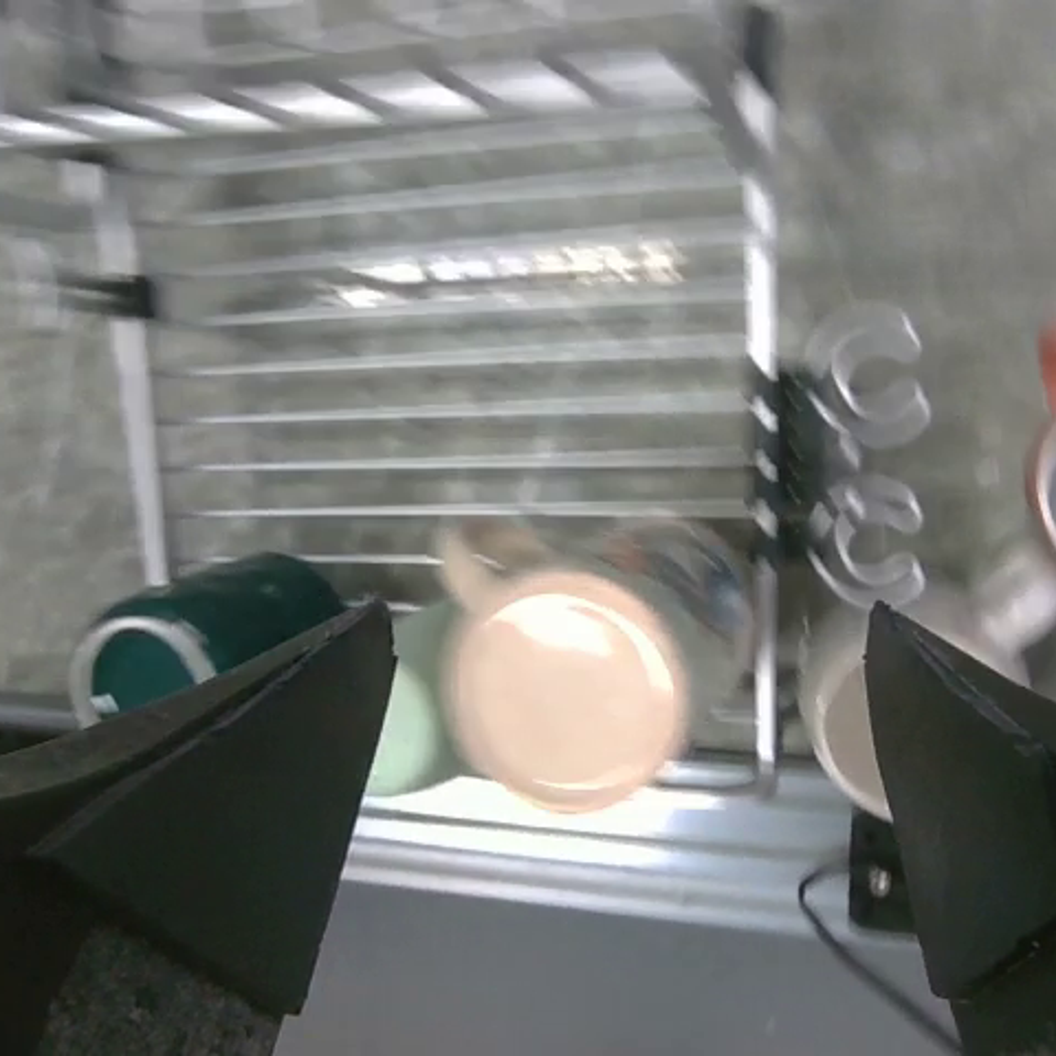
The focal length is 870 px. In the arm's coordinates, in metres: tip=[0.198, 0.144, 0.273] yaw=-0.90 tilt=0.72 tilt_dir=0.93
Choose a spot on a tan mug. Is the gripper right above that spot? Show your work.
Tan mug: at (586, 650)
Going straight down, the gripper lands at: (764, 476)
Offset right in the image ≈ -0.036 m
Offset up in the image ≈ -0.036 m
Image right, in the arm's axes = (cos(yaw), sin(yaw)) = (cos(-0.90), sin(-0.90)) = (0.622, -0.783)
Image up, in the arm's axes = (-sin(yaw), cos(yaw)) = (0.783, 0.622)
Move = offset right × image right + offset up × image up = -0.036 × (0.622, -0.783) + (-0.036) × (0.783, 0.622) = (-0.051, 0.006) m
Target = tip + move = (0.198, 0.144) + (-0.051, 0.006) = (0.147, 0.150) m
Length of the move = √((-0.051)² + 0.006²) = 0.051 m
Lined up (within 0.02 m)? 0.051 ≥ 0.02, so no
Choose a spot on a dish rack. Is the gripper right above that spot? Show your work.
Dish rack: at (434, 258)
Going straight down, the gripper lands at: (764, 476)
Offset right in the image ≈ -0.173 m
Offset up in the image ≈ 0.098 m
Image right, in the arm's axes = (cos(yaw), sin(yaw)) = (cos(-0.90), sin(-0.90)) = (0.622, -0.783)
Image up, in the arm's axes = (-sin(yaw), cos(yaw)) = (0.783, 0.622)
Move = offset right × image right + offset up × image up = -0.173 × (0.622, -0.783) + 0.098 × (0.783, 0.622) = (-0.031, 0.196) m
Target = tip + move = (0.198, 0.144) + (-0.031, 0.196) = (0.167, 0.340) m
Length of the move = √((-0.031)² + 0.196²) = 0.198 m
Lined up (within 0.02 m)? 0.198 ≥ 0.02, so no
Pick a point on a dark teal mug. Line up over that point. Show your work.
Dark teal mug: at (185, 632)
Going straight down, the gripper lands at: (764, 476)
Offset right in the image ≈ -0.219 m
Offset up in the image ≈ -0.059 m
Image right, in the arm's axes = (cos(yaw), sin(yaw)) = (cos(-0.90), sin(-0.90)) = (0.622, -0.783)
Image up, in the arm's axes = (-sin(yaw), cos(yaw)) = (0.783, 0.622)
Move = offset right × image right + offset up × image up = -0.219 × (0.622, -0.783) + (-0.059) × (0.783, 0.622) = (-0.182, 0.135) m
Target = tip + move = (0.198, 0.144) + (-0.182, 0.135) = (0.016, 0.279) m
Length of the move = √((-0.182)² + 0.135²) = 0.227 m
Lined up to begin with (within 0.02 m)? 0.227 ≥ 0.02, so no
